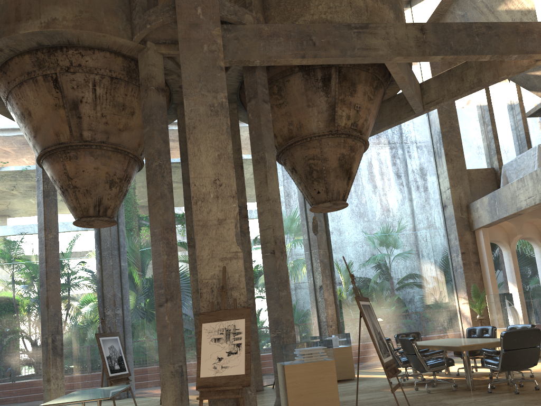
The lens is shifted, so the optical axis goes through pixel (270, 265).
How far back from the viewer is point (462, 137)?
56.3 metres

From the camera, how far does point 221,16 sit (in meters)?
7.54

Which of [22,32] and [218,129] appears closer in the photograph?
[218,129]

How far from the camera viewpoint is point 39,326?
36.4 metres

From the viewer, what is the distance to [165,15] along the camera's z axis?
7.47 metres

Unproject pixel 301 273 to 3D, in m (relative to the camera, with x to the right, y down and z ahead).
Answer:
(3.08, 0.76, 45.55)

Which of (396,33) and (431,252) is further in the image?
(431,252)

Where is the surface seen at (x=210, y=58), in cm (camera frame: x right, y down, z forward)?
(-86, -298, 669)

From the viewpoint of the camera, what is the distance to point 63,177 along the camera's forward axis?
8590 mm

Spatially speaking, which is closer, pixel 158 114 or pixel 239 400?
pixel 239 400

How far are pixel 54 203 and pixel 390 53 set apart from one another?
304 inches

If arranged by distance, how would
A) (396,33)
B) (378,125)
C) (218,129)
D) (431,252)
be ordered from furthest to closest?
1. (431,252)
2. (378,125)
3. (396,33)
4. (218,129)

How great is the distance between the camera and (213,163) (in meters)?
6.45

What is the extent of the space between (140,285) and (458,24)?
111ft

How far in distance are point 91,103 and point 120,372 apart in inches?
202

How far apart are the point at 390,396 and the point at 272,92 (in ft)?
19.8

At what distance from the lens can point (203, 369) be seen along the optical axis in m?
5.57

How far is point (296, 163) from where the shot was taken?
31.0ft

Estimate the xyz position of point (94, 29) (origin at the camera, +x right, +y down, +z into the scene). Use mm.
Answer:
(-2883, -3879, 7620)

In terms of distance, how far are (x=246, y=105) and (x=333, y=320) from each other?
6.00 m

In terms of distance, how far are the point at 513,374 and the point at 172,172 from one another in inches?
1657

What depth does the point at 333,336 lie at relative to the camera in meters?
40.6

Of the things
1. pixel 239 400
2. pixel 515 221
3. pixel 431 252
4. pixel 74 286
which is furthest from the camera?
pixel 431 252
